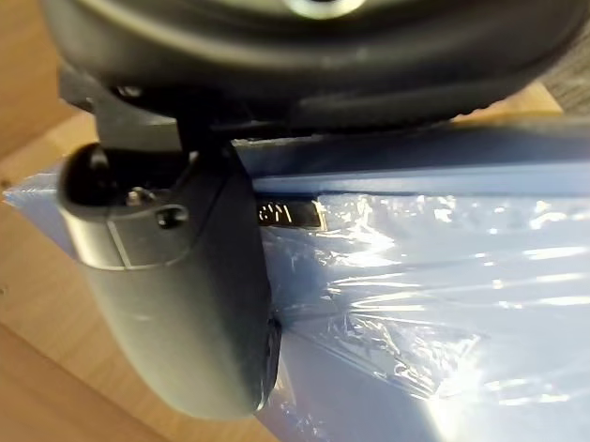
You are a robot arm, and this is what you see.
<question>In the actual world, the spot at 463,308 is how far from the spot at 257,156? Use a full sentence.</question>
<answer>Measured point to point, the spot at 463,308 and the spot at 257,156 are 5.6 cm apart.</answer>
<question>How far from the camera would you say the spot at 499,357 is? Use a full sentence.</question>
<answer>The estimated depth of the spot at 499,357 from the camera is 6.2 cm.</answer>
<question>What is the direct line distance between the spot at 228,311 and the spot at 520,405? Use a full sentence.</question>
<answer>The distance from the spot at 228,311 to the spot at 520,405 is 7.8 cm.</answer>
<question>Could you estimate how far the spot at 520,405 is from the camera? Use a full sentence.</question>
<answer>The spot at 520,405 has a depth from the camera of 6.9 cm.</answer>
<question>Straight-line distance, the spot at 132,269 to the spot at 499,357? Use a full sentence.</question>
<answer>Measured point to point, the spot at 132,269 and the spot at 499,357 are 7.7 cm apart.</answer>
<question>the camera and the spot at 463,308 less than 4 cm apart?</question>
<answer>nope</answer>
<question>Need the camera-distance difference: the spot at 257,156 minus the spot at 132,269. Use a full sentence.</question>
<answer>Measured from the camera, the spot at 257,156 sits behind the spot at 132,269 by 2.3 cm.</answer>
